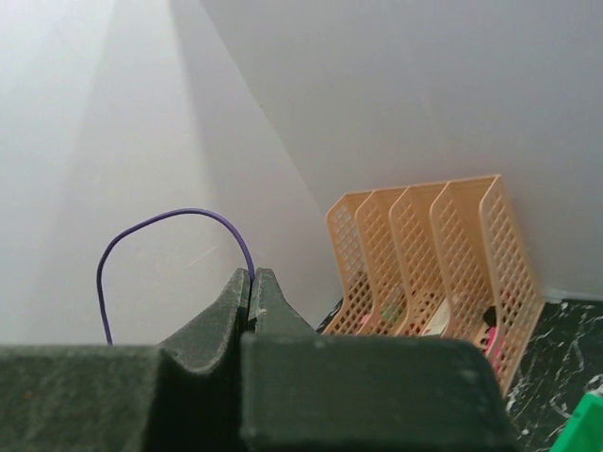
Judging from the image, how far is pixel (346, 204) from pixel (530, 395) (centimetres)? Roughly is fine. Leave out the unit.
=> 46
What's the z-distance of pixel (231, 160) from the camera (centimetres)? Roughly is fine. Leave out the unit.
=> 91
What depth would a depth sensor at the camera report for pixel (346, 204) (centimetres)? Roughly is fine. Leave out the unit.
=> 88
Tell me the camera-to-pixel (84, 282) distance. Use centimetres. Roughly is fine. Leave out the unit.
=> 72
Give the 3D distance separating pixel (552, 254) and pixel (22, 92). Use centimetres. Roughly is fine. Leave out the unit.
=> 95
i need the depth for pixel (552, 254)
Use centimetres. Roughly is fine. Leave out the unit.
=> 72
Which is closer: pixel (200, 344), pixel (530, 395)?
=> pixel (200, 344)
